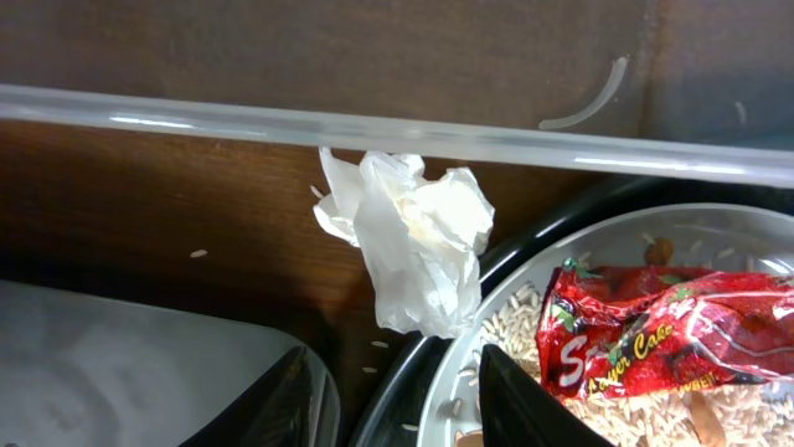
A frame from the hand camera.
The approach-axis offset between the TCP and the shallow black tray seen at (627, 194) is 5.7 centimeters.
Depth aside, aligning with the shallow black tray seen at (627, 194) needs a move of 7.9 centimeters to the right and 2.1 centimeters up.
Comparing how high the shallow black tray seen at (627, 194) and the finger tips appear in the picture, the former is higher.
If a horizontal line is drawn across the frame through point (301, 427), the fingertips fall above it.
